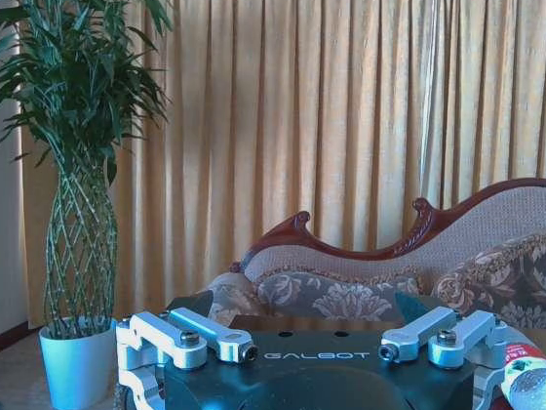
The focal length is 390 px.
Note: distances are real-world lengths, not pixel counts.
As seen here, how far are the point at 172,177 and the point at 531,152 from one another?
7.221ft

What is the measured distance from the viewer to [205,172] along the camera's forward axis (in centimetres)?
242.4

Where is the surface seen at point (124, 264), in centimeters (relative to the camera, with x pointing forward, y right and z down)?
(247.9, -95.1, 37.9)

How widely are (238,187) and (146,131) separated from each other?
67.1 cm

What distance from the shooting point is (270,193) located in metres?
2.40

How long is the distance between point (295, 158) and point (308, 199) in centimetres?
26.4

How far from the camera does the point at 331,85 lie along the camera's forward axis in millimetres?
2303

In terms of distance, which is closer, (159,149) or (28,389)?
(28,389)

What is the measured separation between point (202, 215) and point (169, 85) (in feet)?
2.72

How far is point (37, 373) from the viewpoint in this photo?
2.03 metres

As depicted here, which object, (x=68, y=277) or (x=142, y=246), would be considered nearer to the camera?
(x=68, y=277)

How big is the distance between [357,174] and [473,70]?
0.92 m

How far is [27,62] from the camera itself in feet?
5.20

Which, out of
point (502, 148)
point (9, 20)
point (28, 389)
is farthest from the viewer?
point (502, 148)

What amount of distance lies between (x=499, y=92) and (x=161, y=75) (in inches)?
80.81

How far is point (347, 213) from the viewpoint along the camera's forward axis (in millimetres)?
2345

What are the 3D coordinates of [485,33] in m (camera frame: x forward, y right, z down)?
(2.238, 1.262, -1.019)

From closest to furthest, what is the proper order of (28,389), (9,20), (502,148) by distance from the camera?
(9,20) → (28,389) → (502,148)

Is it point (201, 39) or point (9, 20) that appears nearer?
point (9, 20)

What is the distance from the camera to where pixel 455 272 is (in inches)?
61.40

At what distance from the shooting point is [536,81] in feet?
7.30

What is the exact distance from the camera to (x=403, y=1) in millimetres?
2234

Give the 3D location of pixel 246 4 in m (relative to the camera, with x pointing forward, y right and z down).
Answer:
(2.323, -0.161, -1.209)
